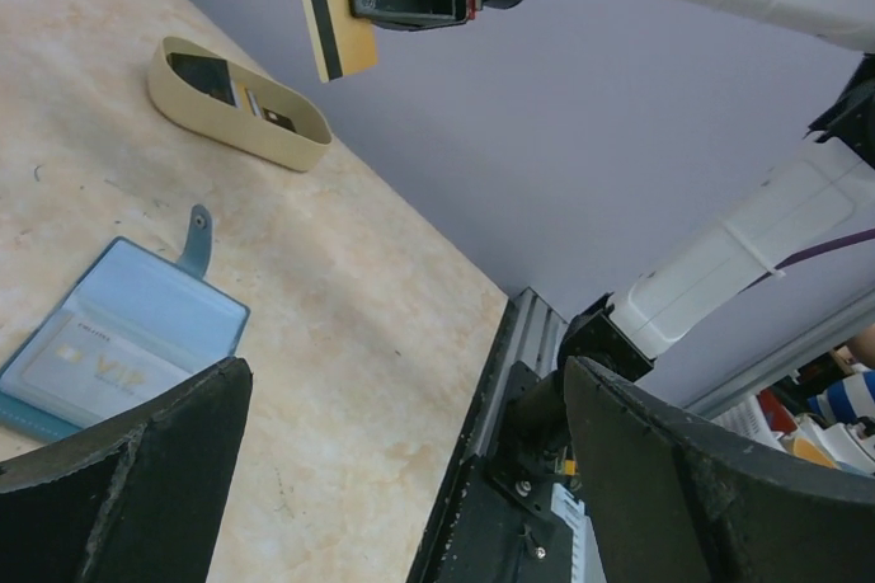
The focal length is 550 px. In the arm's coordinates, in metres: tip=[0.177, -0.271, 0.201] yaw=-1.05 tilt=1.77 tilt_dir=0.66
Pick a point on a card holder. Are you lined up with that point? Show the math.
Card holder: at (142, 327)
Spot straight below the gripper: below the picture
Gap right in the picture ≈ -0.070 m
Gap up in the picture ≈ 0.147 m
Picture right, in the arm's axes = (cos(yaw), sin(yaw)) = (cos(-1.05), sin(-1.05)) = (0.498, -0.867)
Picture up, in the arm's axes = (-sin(yaw), cos(yaw)) = (0.867, 0.498)
Move = gap right × picture right + gap up × picture up = -0.070 × (0.498, -0.867) + 0.147 × (0.867, 0.498) = (0.093, 0.134) m
Target = tip + move = (0.177, -0.271) + (0.093, 0.134) = (0.270, -0.137) m
Distance to move = √(0.093² + 0.134²) = 0.163 m
Lined up (within 0.02 m)? 0.163 ≥ 0.02, so no
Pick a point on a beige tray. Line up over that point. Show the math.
Beige tray: at (227, 123)
Spot straight below the gripper: below the picture
Gap right in the picture ≈ -0.098 m
Gap up in the picture ≈ 0.409 m
Picture right, in the arm's axes = (cos(yaw), sin(yaw)) = (cos(-1.05), sin(-1.05)) = (0.498, -0.867)
Picture up, in the arm's axes = (-sin(yaw), cos(yaw)) = (0.867, 0.498)
Move = gap right × picture right + gap up × picture up = -0.098 × (0.498, -0.867) + 0.409 × (0.867, 0.498) = (0.306, 0.289) m
Target = tip + move = (0.177, -0.271) + (0.306, 0.289) = (0.483, 0.018) m
Distance to move = √(0.306² + 0.289²) = 0.421 m
Lined up to begin with (within 0.02 m)? 0.421 ≥ 0.02, so no
